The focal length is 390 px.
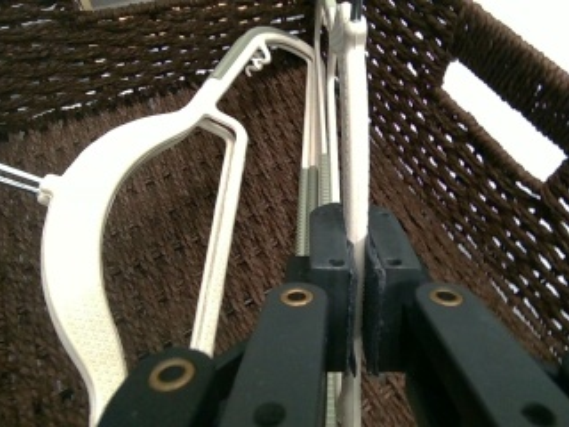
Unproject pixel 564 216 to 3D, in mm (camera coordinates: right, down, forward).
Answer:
(131, 1, 171)

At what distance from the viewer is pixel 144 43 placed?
0.268 m

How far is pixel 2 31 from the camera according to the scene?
227mm

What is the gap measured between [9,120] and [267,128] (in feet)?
0.558

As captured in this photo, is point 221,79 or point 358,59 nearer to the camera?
point 358,59

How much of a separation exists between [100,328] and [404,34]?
219 millimetres

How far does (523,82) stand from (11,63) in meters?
0.283

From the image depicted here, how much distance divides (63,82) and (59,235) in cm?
15.9

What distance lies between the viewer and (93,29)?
9.71 inches

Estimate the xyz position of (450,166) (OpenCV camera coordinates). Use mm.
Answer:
(101, -29, 227)

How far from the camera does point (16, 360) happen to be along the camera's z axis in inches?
7.85

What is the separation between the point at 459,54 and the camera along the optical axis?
0.194 m

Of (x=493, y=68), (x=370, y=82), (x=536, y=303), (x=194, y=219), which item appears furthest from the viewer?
(x=370, y=82)

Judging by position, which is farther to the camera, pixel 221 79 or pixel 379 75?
pixel 379 75

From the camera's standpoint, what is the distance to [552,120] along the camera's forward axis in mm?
161

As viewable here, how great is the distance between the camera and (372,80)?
0.879 feet

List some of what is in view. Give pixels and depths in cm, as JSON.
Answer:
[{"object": "basket wall", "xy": [555, 221], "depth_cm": 17.7}]

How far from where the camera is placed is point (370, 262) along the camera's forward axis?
84 millimetres
